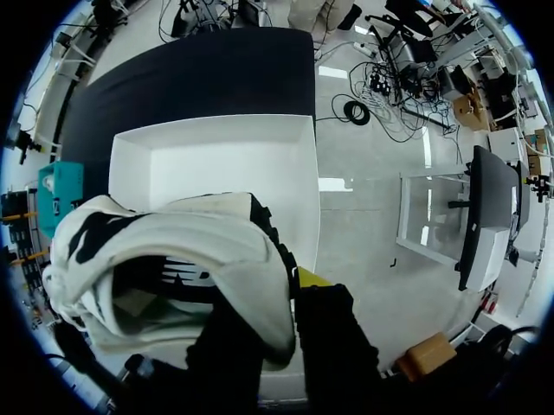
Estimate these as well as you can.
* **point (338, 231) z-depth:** 46.8 in.
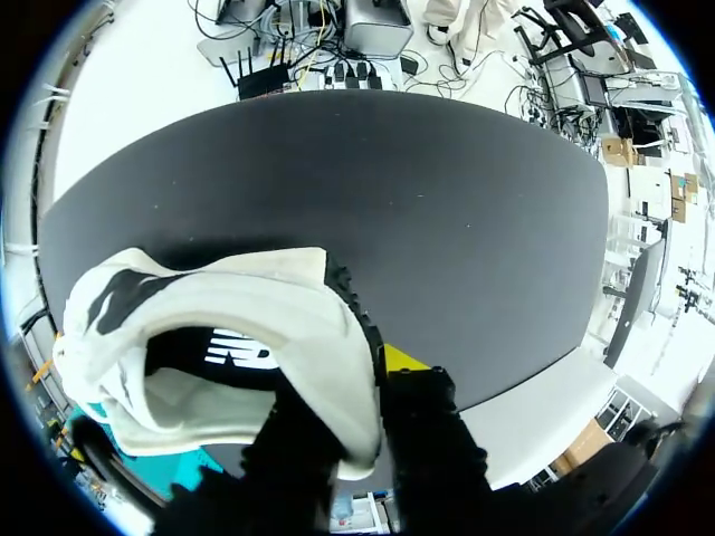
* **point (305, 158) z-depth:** 6.8 in.
